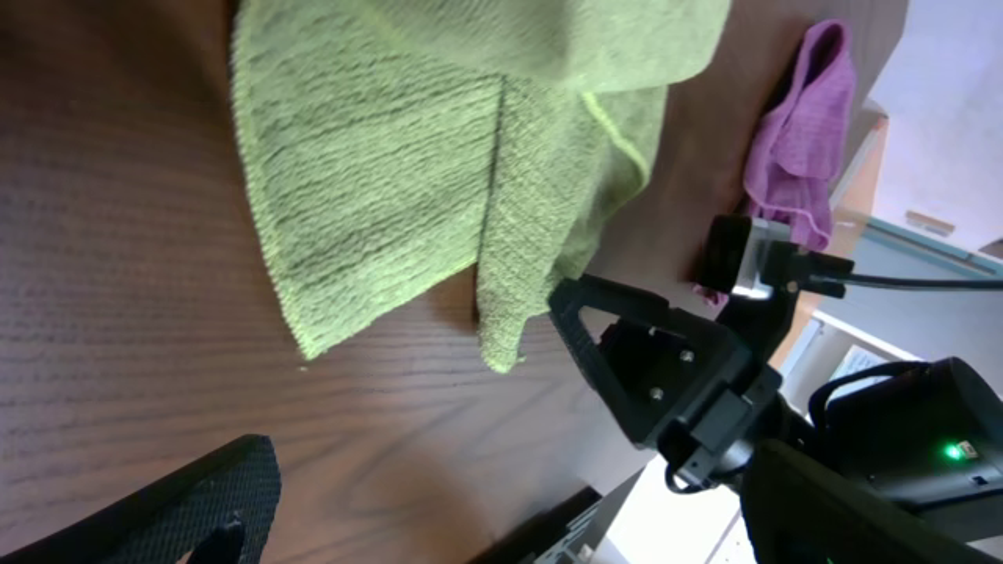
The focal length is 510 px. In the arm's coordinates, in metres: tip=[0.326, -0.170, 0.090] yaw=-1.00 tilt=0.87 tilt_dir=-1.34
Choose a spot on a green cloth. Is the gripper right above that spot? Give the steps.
Green cloth: at (447, 118)
Where the gripper would land: (238, 242)
Gap right in the picture ≈ 0.078 m
Gap up in the picture ≈ 0.015 m
Picture right, in the arm's axes = (cos(yaw), sin(yaw)) = (cos(-1.00), sin(-1.00)) = (0.540, -0.841)
Picture up, in the arm's axes = (-sin(yaw), cos(yaw)) = (0.841, 0.540)
Move = gap right × picture right + gap up × picture up = 0.078 × (0.540, -0.841) + 0.015 × (0.841, 0.540) = (0.055, -0.057) m
New position = tip + move = (0.326, -0.170) + (0.055, -0.057) = (0.381, -0.227) m
Length of the move = √(0.055² + (-0.057)²) = 0.079 m
Lined up (within 0.02 m)? 0.079 ≥ 0.02, so no
